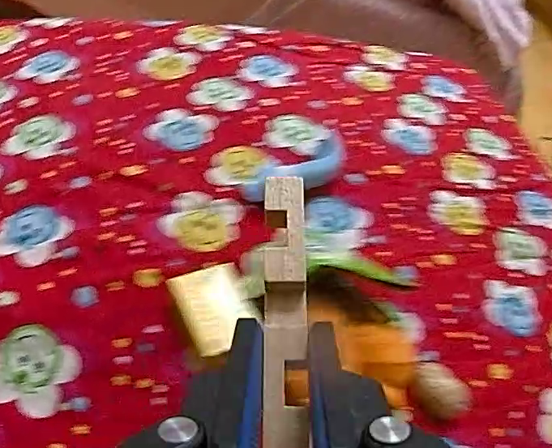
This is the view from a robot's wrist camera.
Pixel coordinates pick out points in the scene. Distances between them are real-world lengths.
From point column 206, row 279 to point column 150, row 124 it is 13 centimetres.
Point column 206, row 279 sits 21 centimetres from the camera.
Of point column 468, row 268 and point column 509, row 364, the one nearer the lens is point column 509, row 364.
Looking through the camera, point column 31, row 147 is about 26 centimetres away.
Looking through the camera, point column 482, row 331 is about 24 centimetres away.
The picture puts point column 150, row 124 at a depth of 29 centimetres.
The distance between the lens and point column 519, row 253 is 29 centimetres.
